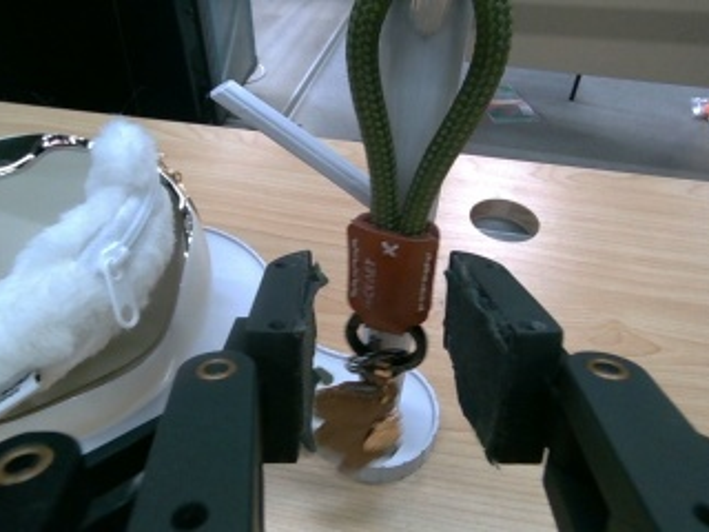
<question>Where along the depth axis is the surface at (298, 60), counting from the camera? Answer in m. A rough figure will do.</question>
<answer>2.1</answer>
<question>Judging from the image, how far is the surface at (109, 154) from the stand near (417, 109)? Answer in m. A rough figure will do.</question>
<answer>0.1</answer>
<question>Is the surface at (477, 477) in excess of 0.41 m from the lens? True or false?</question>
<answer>false</answer>
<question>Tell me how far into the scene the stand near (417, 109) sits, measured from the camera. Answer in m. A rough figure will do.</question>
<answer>0.1</answer>
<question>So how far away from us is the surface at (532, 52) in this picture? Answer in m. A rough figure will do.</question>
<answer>1.3</answer>
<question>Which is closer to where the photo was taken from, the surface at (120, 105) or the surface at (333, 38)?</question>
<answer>surface at (120, 105)</answer>
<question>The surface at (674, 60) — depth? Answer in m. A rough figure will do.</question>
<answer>1.3</answer>
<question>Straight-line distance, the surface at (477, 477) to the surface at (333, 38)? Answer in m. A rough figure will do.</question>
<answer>2.4</answer>
